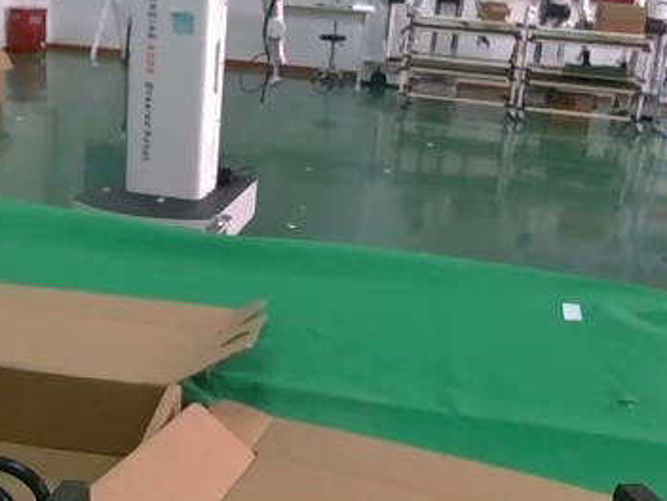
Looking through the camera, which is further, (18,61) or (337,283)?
(18,61)

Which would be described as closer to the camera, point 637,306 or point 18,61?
point 637,306

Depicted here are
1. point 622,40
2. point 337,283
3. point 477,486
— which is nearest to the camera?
point 477,486

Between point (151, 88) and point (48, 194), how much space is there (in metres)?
1.250

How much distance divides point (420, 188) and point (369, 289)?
3.314 meters

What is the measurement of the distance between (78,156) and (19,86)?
6.654 ft

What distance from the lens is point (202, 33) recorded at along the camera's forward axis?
242.5 centimetres

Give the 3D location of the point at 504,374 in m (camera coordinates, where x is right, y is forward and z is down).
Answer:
(0.132, 0.596, 0.096)

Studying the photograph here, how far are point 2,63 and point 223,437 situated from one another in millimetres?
5379

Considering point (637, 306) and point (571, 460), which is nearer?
point (571, 460)

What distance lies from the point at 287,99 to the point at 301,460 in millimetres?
5519

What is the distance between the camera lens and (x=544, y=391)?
0.577 m

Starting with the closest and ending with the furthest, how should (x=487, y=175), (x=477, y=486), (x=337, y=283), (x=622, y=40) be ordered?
(x=477, y=486) < (x=337, y=283) < (x=487, y=175) < (x=622, y=40)

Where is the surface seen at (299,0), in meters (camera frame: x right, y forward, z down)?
(-0.304, 6.450, -2.217)

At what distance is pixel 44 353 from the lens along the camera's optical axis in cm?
50.2

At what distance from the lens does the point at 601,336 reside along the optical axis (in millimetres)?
672

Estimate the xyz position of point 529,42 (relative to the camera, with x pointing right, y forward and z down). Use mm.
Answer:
(1556, 5903, -1662)

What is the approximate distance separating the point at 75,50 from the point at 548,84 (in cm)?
435.1

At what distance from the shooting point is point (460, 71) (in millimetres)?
6090

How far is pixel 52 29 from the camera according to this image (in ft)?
22.600

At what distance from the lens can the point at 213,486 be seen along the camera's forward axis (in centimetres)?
40.5

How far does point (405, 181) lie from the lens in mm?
4134

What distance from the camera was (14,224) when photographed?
0.815 meters
